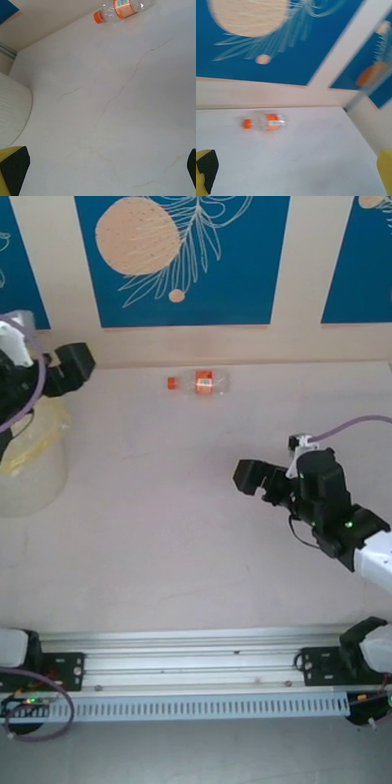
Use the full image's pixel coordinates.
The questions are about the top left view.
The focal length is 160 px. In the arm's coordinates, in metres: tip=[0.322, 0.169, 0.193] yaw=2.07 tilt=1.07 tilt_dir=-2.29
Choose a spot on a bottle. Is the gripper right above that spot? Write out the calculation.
Bottle: at (123, 7)
Going straight down, the gripper lands at: (177, 173)
Gap right in the image ≈ -0.042 m
Gap up in the image ≈ 0.349 m
Image right, in the arm's axes = (cos(yaw), sin(yaw)) = (cos(2.07), sin(2.07)) = (-0.479, 0.878)
Image up, in the arm's axes = (-sin(yaw), cos(yaw)) = (-0.878, -0.479)
Move = gap right × image right + gap up × image up = -0.042 × (-0.479, 0.878) + 0.349 × (-0.878, -0.479) = (-0.286, -0.204) m
Target = tip + move = (0.322, 0.169) + (-0.286, -0.204) = (0.036, -0.035) m
Length of the move = √((-0.286)² + (-0.204)²) = 0.351 m
Lined up (within 0.02 m)? 0.351 ≥ 0.02, so no
